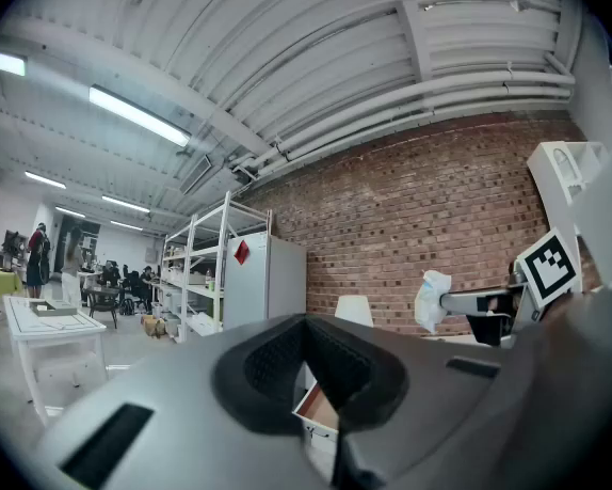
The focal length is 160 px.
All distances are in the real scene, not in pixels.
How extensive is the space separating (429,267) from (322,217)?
1.04m

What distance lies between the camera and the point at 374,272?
1243mm

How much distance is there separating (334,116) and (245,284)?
62.35 inches

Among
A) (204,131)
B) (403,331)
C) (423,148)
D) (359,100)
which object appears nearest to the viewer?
(403,331)

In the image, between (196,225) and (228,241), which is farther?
(196,225)

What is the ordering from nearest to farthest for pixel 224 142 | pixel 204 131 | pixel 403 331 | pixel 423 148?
pixel 403 331 → pixel 423 148 → pixel 204 131 → pixel 224 142

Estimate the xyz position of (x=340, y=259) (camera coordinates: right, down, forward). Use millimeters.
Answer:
(309, 135, 1420)

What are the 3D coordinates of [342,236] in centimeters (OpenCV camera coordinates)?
(33.6, -7.7, 144.9)

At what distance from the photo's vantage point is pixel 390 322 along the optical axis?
1099 mm

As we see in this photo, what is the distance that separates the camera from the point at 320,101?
1337 mm

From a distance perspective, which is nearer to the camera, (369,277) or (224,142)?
(369,277)

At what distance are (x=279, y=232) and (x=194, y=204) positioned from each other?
2.78 metres

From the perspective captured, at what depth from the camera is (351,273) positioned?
4.416ft

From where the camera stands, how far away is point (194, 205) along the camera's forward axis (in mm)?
3288

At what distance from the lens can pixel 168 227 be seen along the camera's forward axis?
406.4 centimetres

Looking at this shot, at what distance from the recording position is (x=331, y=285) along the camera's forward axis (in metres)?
1.42

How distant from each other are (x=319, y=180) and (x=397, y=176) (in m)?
0.81

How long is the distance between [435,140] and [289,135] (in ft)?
5.33

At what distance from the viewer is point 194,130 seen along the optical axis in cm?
148.6

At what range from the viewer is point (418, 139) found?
1174mm

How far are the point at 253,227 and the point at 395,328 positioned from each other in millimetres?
1879

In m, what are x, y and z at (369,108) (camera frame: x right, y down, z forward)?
(0.536, -1.127, 1.037)

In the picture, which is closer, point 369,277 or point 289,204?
point 369,277
